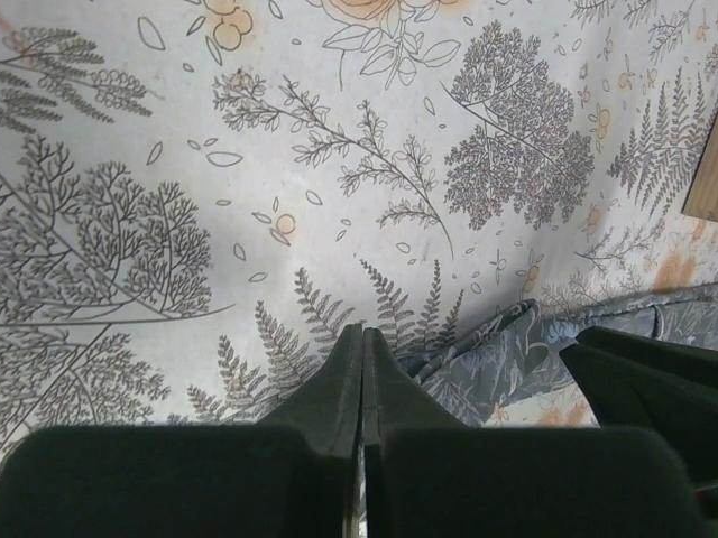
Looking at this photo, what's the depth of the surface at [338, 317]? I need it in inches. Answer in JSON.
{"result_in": 8.0}
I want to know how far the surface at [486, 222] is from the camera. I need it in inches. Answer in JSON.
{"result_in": 9.3}
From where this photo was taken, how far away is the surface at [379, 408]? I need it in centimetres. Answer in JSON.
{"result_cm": 8.3}
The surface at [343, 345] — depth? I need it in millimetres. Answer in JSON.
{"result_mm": 122}
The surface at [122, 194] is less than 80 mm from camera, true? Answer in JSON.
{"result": false}
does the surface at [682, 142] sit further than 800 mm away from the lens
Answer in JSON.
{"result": false}
